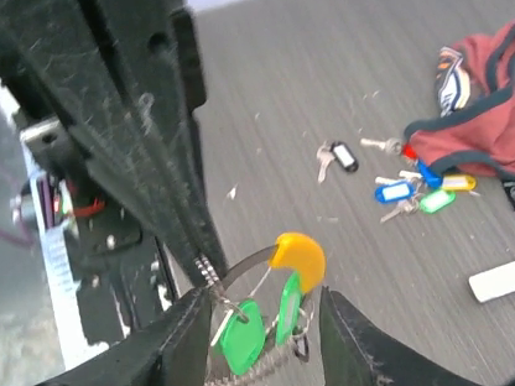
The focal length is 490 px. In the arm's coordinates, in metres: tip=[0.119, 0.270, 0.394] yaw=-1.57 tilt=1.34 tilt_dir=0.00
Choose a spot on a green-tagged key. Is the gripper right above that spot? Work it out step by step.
Green-tagged key: at (243, 340)
Spot straight below the gripper: (267, 348)
Error right in the image ≈ -0.010 m
Error up in the image ≈ 0.001 m
Image right, in the arm's axes = (cos(yaw), sin(yaw)) = (cos(-1.57), sin(-1.57)) = (0.001, -1.000)
Image up, in the arm's axes = (-sin(yaw), cos(yaw)) = (1.000, 0.001)
Move = error right · image right + error up · image up = -0.010 · (0.001, -1.000) + 0.001 · (1.000, 0.001) = (0.001, 0.010) m
New position = tip + move = (0.119, 0.270) + (0.001, 0.010) = (0.120, 0.280) m
Length of the move = √(0.001² + 0.010²) = 0.010 m
Lined up (within 0.02 m)? 0.010 < 0.02, so yes
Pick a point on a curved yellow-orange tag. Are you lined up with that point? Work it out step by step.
Curved yellow-orange tag: at (297, 254)
Spot straight below the gripper: (267, 348)
Error right in the image ≈ 0.013 m
Error up in the image ≈ 0.039 m
Image right, in the arm's axes = (cos(yaw), sin(yaw)) = (cos(-1.57), sin(-1.57)) = (0.001, -1.000)
Image up, in the arm's axes = (-sin(yaw), cos(yaw)) = (1.000, 0.001)
Move = error right · image right + error up · image up = 0.013 · (0.001, -1.000) + 0.039 · (1.000, 0.001) = (0.039, -0.013) m
New position = tip + move = (0.119, 0.270) + (0.039, -0.013) = (0.158, 0.257) m
Length of the move = √(0.039² + (-0.013)²) = 0.041 m
Lined up (within 0.02 m)? 0.041 ≥ 0.02, so no
